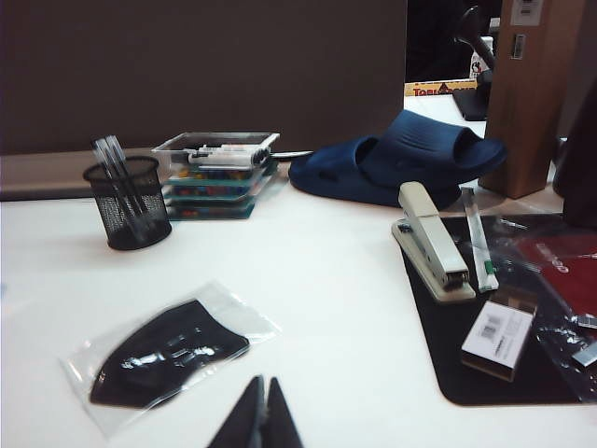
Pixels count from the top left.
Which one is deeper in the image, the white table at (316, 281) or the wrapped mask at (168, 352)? The white table lies farther out.
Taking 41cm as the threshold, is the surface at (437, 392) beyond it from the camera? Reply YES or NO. NO
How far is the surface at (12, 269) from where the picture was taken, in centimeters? The camera is 53.1cm from the surface at (12, 269).
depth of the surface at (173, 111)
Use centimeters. Roughly 76.6cm from the viewpoint.
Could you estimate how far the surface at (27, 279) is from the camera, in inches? 19.9in from the camera.
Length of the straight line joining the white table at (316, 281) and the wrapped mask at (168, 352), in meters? Around 0.163m.
